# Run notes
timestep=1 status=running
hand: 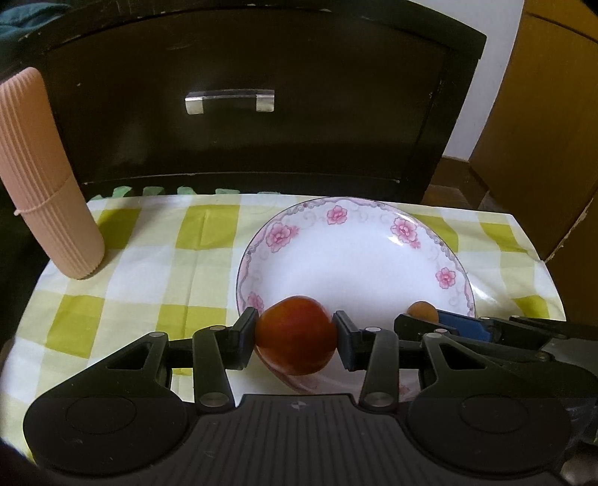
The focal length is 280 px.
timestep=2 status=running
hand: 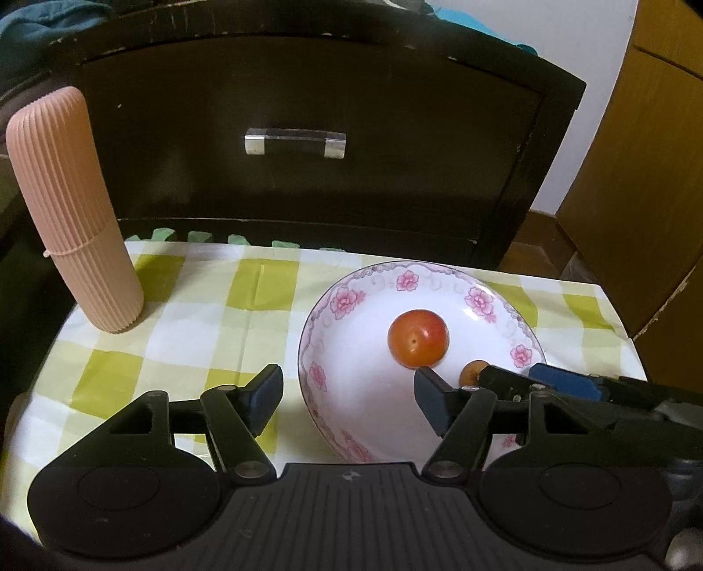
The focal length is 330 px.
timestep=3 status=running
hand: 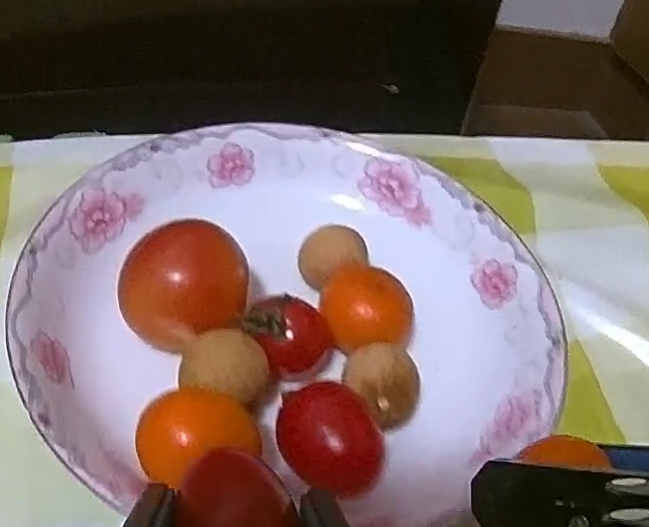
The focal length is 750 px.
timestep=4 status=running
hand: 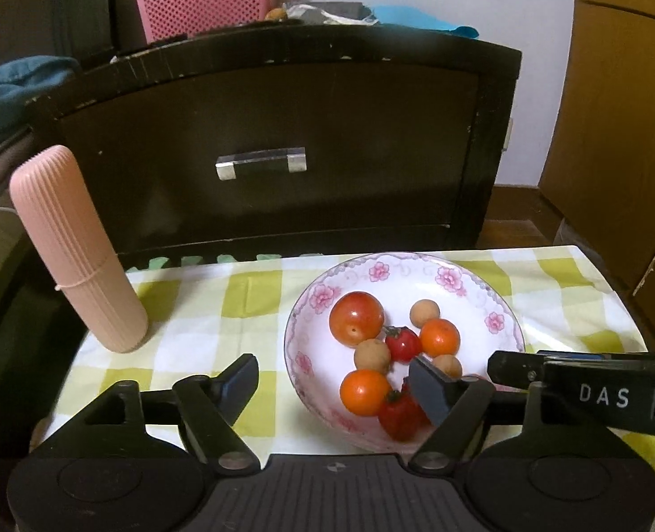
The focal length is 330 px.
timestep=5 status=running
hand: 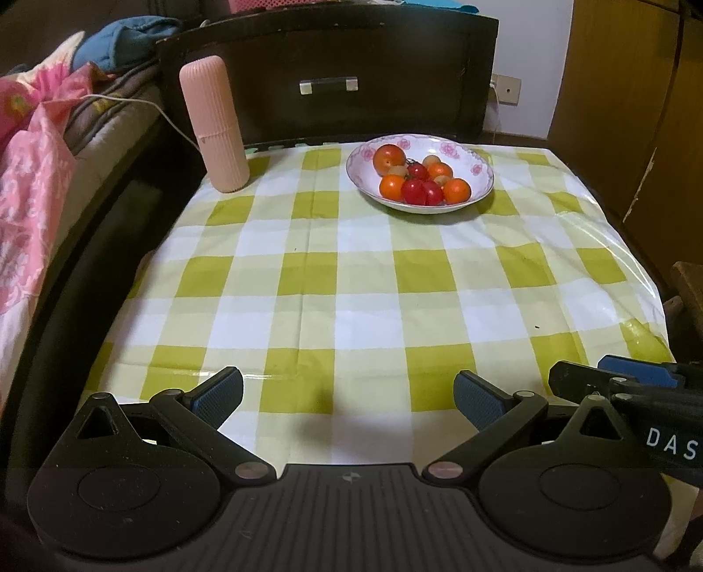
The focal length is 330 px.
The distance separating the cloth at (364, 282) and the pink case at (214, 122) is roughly 269 millimetres.
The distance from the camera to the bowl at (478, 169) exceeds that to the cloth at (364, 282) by 74 millimetres.
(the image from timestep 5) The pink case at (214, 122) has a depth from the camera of 338 millimetres.
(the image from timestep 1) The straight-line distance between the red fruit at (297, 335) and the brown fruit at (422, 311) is 110 millimetres.
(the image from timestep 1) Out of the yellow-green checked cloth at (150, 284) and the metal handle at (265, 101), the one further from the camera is the metal handle.
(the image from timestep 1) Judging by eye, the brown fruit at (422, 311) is 186 millimetres from the camera.
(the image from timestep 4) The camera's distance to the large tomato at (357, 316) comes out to 241 millimetres.
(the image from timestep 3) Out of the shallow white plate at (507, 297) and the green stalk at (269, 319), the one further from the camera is the shallow white plate.
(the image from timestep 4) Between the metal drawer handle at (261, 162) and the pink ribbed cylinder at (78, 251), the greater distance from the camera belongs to the metal drawer handle.
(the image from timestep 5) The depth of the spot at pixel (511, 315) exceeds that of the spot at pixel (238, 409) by 45 millimetres.
